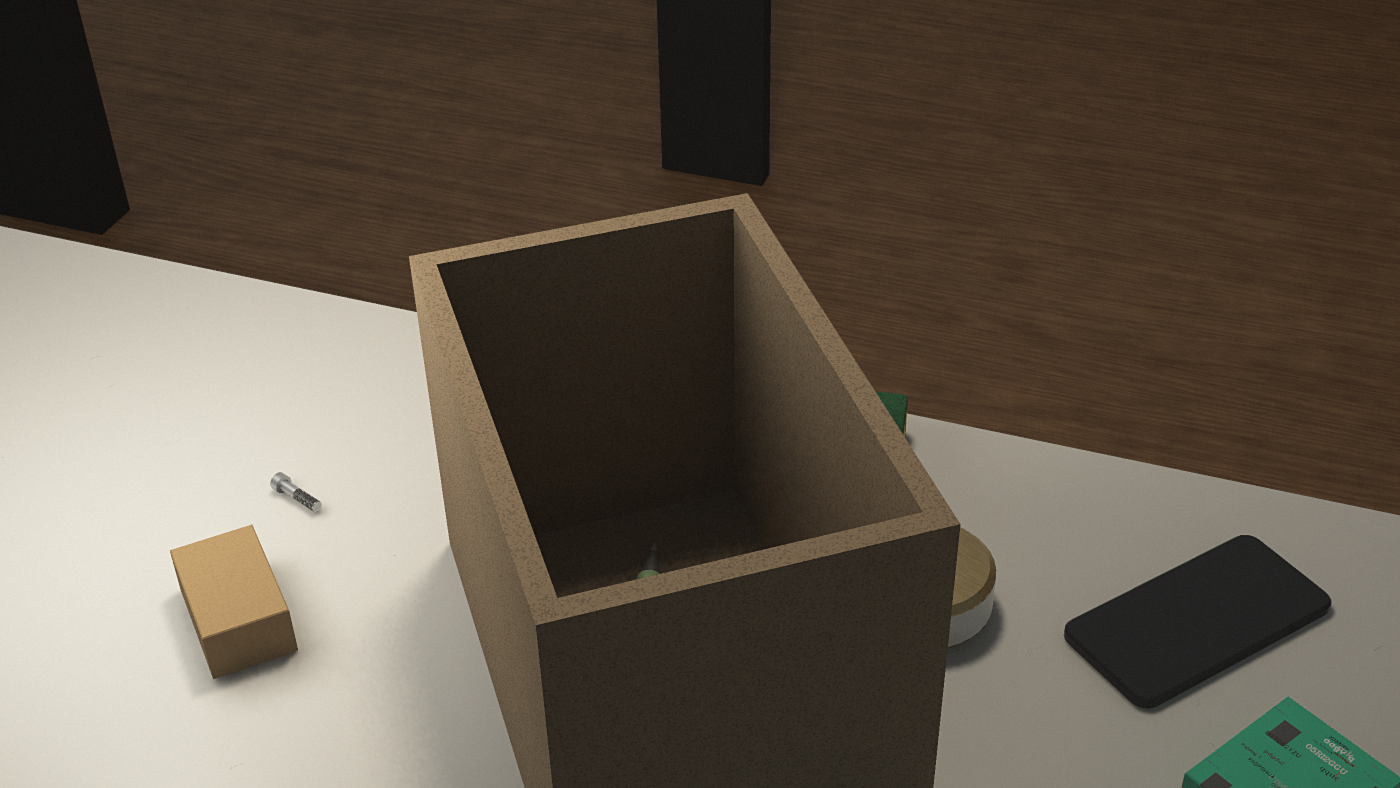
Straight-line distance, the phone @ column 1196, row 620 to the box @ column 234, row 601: fifty-seven centimetres.
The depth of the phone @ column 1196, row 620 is one hundred five centimetres.
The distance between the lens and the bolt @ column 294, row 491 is one hundred sixteen centimetres.
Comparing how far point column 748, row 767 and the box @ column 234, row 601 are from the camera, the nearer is point column 748, row 767.
